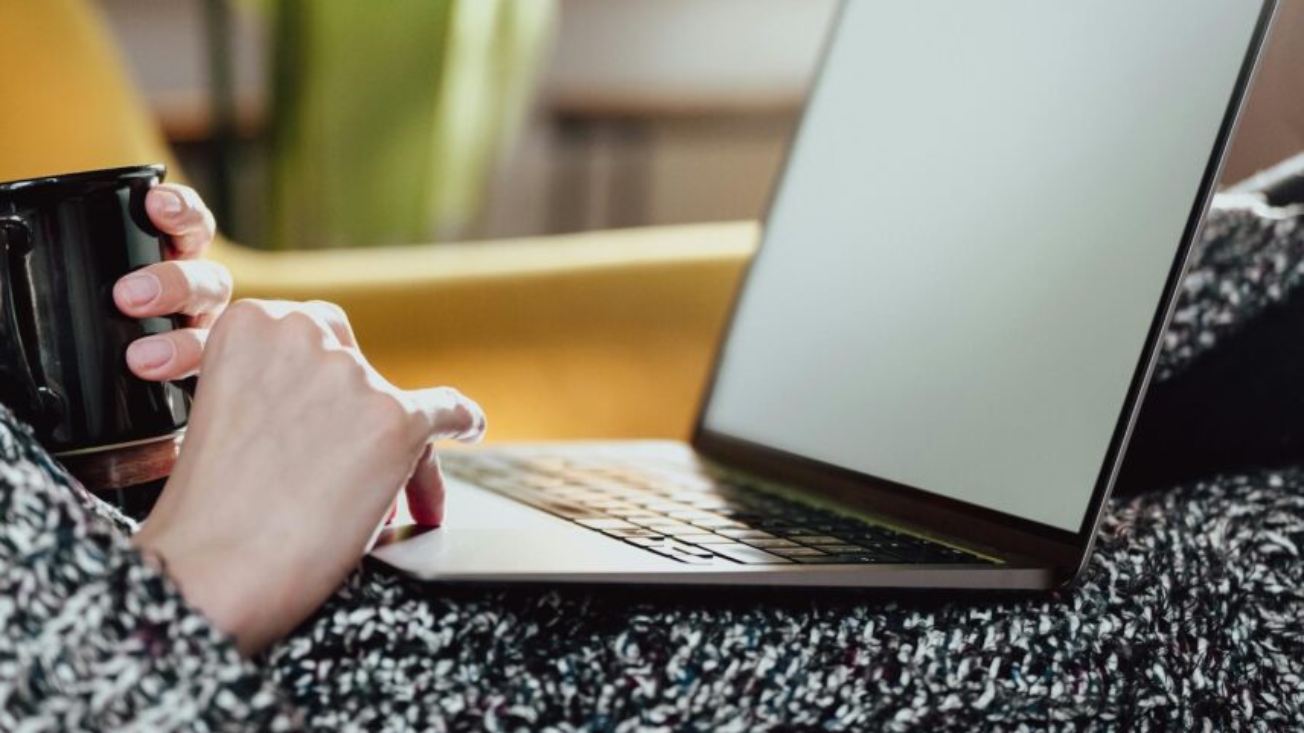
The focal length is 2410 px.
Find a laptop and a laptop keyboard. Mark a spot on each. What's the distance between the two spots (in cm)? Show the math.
Laptop: pixel (922, 291), depth ≈ 77.8 cm
Laptop keyboard: pixel (693, 512), depth ≈ 73.7 cm
Difference in the image plane ≈ 10.2 cm
Depth difference = 77.8 - 73.7 = 4.1 cm
Distance = sqrt(difference in the image plane^2 + depth difference^2) = sqrt(10.2^2 + 4.1^2) = 11.0 cm
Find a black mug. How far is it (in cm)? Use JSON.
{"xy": [46, 304], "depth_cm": 66.1}
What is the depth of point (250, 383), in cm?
63.2
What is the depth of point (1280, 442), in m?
0.760
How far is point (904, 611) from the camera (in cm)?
64.7
